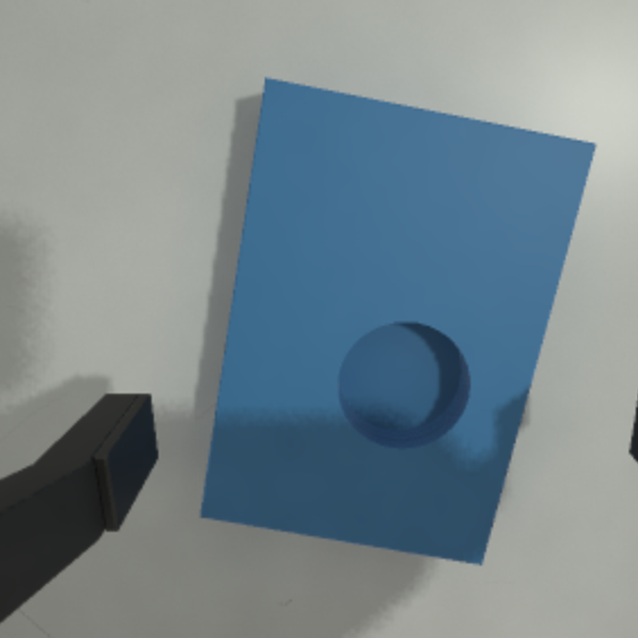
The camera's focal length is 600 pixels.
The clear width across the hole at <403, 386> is 3.3 centimeters.
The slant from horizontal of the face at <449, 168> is 0°.
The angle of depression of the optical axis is 78°.
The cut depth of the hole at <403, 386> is 1.2 centimeters.
